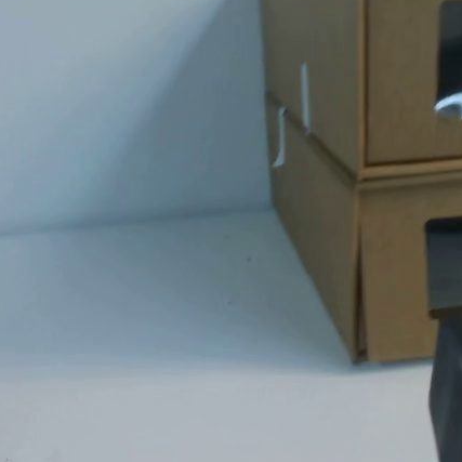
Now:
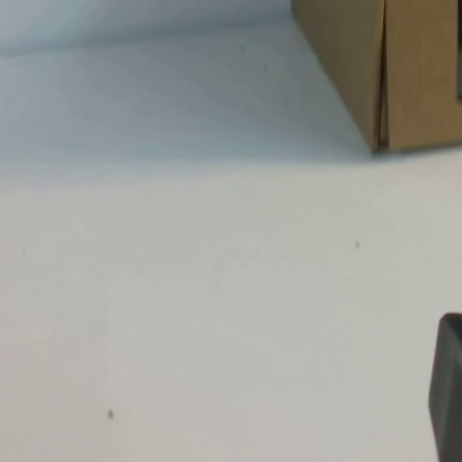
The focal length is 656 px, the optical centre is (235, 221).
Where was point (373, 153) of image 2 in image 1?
[354, 363]
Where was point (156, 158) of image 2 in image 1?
[140, 359]
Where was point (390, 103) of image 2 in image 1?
[367, 317]
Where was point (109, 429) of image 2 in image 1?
out of view
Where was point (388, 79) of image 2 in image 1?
[365, 296]
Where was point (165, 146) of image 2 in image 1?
[149, 346]
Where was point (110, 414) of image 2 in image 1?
out of view
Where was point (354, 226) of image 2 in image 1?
[336, 447]
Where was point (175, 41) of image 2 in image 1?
[163, 230]
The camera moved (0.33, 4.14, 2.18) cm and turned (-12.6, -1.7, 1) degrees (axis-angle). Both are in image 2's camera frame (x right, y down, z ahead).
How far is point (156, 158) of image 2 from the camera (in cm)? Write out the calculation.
Same point in image 1: (140, 359)
Lens distortion: small
With the camera's turn undone = (140, 359) rotated by (12.6, 1.7, -1) degrees = (163, 214)
Parallax in y = 214 - 158 = 56 px
Pixels from centre = 214 - 221 = -7 px
Depth = (focal length × move down - pixels from centre × move ahead) / parallax = (656 × 4.14 - (-7) × 2.18) / 56 = (2715.84 - (-15.26)) / 56 = 2731.1 / 56 = 48.8 cm
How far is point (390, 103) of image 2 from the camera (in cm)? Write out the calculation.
Same point in image 1: (367, 317)
Lens distortion: small
With the camera's turn undone = (367, 317) rotated by (12.6, 1.7, -1) degrees = (387, 170)
Parallax in y = 170 - 103 = 67 px
Pixels from centre = 170 - 221 = -51 px
Depth = (focal length × move down - pixels from centre × move ahead) / parallax = (656 × 4.14 - (-51) × 2.18) / 67 = (2715.84 - (-111.18)) / 67 = 2827.02 / 67 = 42.2 cm
